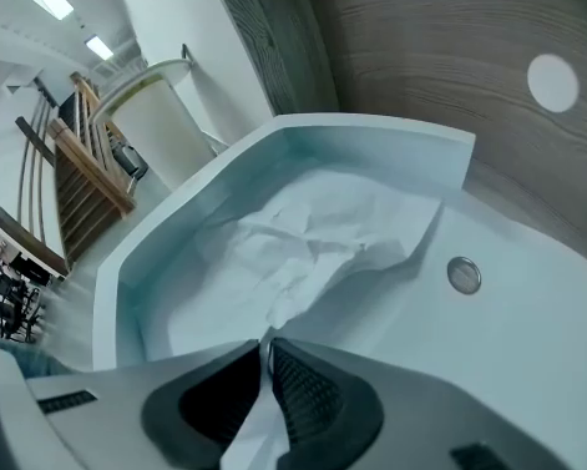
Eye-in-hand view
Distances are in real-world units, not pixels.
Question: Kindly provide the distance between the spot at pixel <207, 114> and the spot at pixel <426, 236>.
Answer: 157.3 cm

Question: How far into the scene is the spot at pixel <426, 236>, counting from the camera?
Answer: 14.4 cm

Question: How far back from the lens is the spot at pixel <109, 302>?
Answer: 10.4 cm

